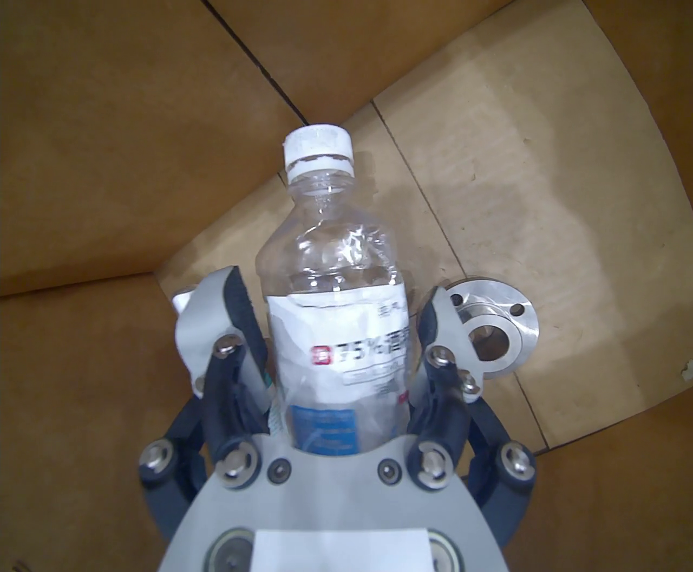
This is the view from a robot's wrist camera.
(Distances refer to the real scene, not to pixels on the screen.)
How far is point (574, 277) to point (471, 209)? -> Around 3.1 inches.
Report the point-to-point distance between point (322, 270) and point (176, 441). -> Around 2.9 inches.
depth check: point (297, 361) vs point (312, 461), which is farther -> Looks like point (297, 361).
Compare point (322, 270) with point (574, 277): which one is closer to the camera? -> Point (322, 270) is nearer the lens.
